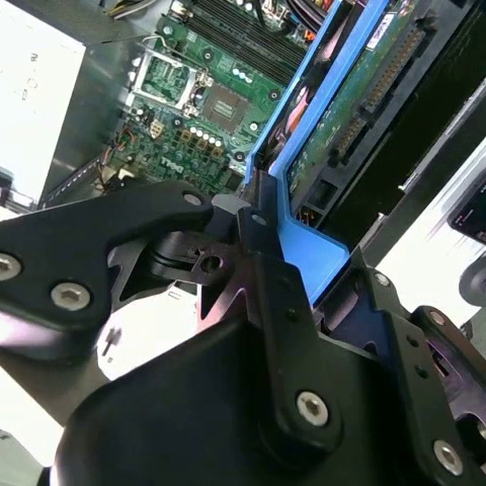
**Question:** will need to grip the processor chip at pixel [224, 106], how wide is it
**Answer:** approx. 0.042 m

